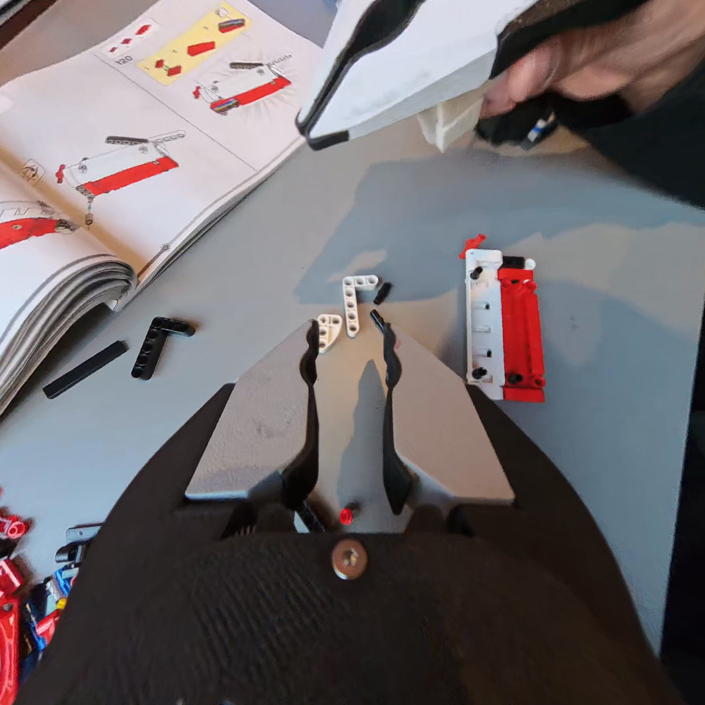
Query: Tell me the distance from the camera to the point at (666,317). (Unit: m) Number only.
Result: 0.204
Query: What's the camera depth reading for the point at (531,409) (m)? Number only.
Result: 0.185
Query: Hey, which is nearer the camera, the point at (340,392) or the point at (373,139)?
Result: point at (340,392)
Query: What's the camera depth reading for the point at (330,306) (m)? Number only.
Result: 0.198
